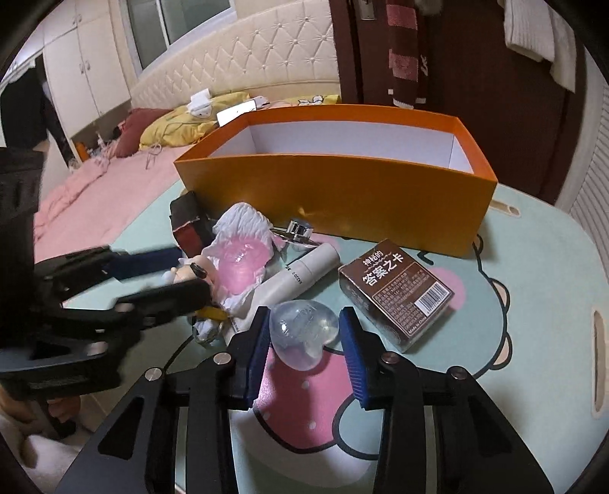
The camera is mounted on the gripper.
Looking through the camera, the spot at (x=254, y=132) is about 254 millimetres away.
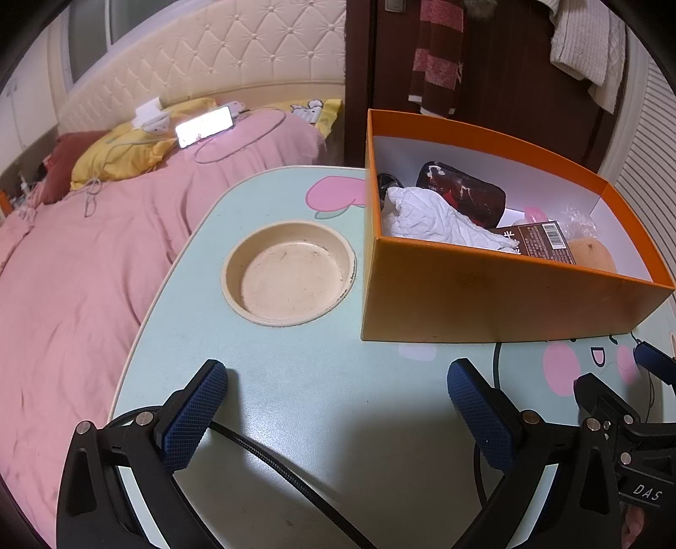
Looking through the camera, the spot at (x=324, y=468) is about 86 millimetres away.
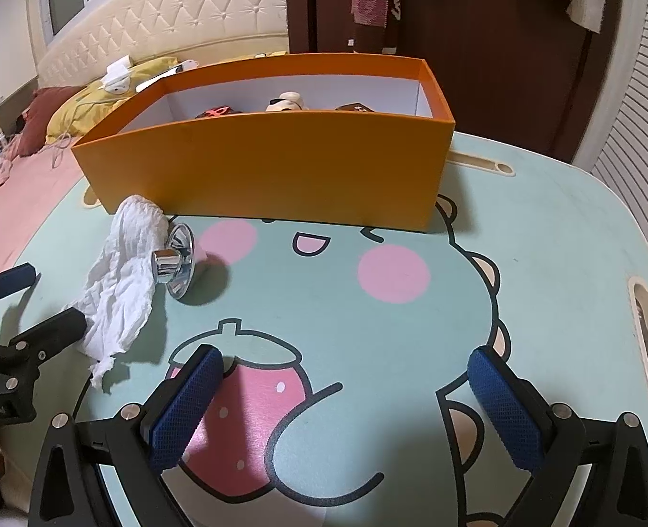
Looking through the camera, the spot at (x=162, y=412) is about 67 millimetres away.
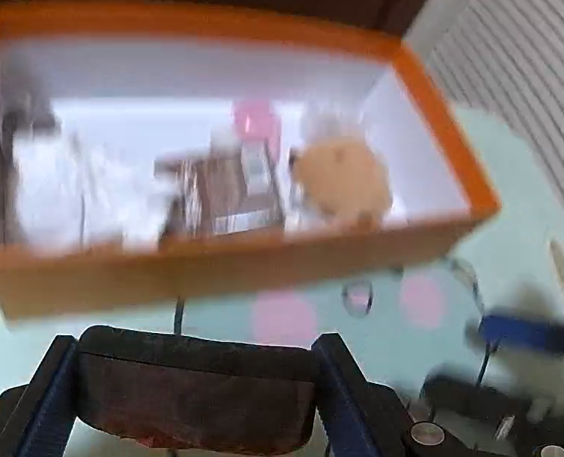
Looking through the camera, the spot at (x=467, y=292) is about 286 millimetres away.
